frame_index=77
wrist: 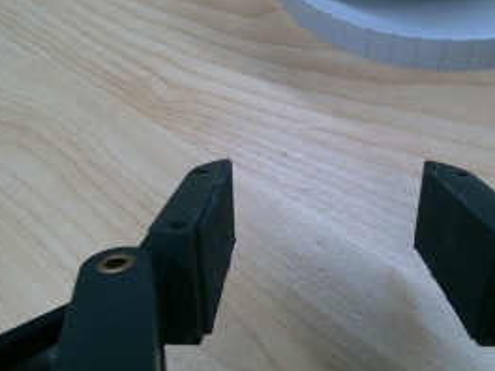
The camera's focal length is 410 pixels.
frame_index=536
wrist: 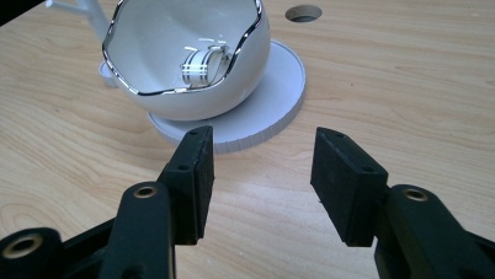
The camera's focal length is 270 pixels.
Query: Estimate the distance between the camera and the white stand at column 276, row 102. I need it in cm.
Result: approximately 24.9 cm
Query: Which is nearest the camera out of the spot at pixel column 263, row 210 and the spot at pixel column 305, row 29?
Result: the spot at pixel column 263, row 210
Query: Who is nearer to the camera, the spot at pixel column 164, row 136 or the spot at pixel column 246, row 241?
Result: the spot at pixel column 246, row 241
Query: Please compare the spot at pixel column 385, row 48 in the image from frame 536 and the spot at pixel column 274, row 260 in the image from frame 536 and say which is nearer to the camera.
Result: the spot at pixel column 274, row 260 in the image from frame 536
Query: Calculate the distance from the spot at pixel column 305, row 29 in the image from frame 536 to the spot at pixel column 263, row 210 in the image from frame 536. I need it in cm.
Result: approximately 25.1 cm
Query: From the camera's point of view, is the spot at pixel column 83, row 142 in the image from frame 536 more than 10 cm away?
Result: yes
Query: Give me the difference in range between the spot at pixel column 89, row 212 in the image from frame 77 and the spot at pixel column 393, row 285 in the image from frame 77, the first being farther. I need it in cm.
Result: approximately 3.6 cm
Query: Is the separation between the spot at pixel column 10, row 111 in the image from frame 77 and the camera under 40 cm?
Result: yes
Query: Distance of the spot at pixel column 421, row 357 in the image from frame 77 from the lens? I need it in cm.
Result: approximately 10.6 cm
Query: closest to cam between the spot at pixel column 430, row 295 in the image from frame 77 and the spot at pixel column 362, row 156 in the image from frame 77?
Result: the spot at pixel column 430, row 295 in the image from frame 77
